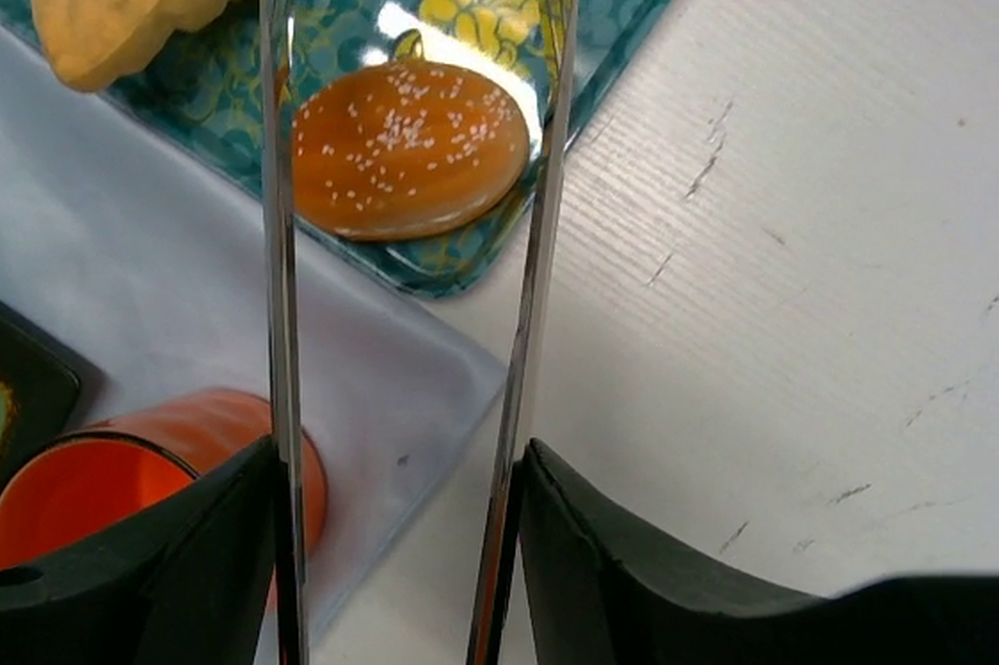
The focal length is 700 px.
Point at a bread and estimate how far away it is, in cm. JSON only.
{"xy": [409, 148], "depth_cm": 20.5}
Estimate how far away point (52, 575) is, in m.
0.075
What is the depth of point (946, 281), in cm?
23.2
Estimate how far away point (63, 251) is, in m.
0.278
